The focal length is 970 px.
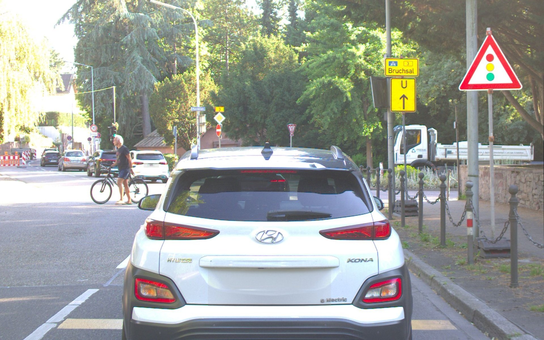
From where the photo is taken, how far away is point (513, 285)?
10.3m

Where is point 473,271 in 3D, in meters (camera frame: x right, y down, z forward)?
(2.42, 1.23, 11.54)

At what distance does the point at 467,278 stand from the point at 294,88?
4853 centimetres

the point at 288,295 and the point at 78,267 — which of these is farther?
the point at 78,267

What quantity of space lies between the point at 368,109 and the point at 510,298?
160 ft

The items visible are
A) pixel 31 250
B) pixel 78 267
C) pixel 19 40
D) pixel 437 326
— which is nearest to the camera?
pixel 437 326

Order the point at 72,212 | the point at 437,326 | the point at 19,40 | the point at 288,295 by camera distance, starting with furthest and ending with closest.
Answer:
1. the point at 19,40
2. the point at 72,212
3. the point at 437,326
4. the point at 288,295

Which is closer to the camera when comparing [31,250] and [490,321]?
[490,321]

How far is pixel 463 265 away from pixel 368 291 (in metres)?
6.81

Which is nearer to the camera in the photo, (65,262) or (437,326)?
(437,326)

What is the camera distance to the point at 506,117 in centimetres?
5470

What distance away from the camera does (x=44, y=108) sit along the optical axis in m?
33.6

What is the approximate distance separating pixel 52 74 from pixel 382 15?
573 inches

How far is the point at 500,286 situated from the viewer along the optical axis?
1017 centimetres

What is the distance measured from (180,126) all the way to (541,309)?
58990 millimetres

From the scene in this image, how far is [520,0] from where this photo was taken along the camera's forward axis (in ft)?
68.9

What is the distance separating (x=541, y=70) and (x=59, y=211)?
1218 cm

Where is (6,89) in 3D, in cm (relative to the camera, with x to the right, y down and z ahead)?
(-879, -257, 3240)

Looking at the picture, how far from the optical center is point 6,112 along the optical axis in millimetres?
38571

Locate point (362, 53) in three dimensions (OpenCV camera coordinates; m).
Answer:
(5.34, -6.51, 56.40)

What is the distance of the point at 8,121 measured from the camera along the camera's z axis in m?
38.4

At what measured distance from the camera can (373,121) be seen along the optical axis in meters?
57.6

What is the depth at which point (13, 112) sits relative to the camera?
38536 millimetres
